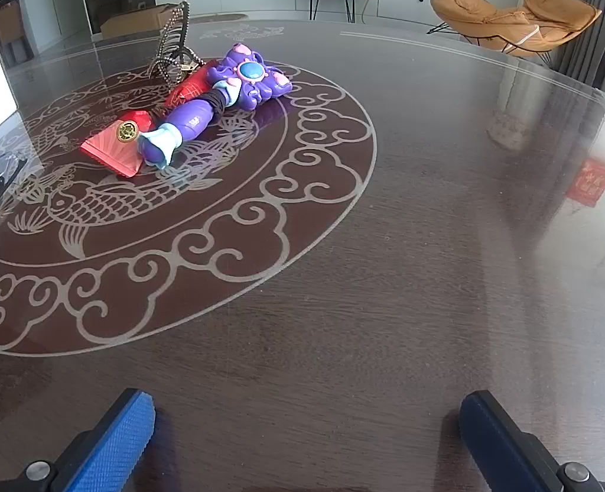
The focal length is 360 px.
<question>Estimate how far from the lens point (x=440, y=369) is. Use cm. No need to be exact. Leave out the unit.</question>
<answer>12</answer>
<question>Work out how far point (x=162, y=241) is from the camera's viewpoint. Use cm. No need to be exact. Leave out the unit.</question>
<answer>16</answer>
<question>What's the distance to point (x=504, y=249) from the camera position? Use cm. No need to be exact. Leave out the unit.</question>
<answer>15</answer>
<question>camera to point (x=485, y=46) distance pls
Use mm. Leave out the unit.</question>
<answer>1445</answer>
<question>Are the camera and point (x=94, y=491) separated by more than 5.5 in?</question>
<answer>no</answer>
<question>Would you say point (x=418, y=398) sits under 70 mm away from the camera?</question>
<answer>no</answer>
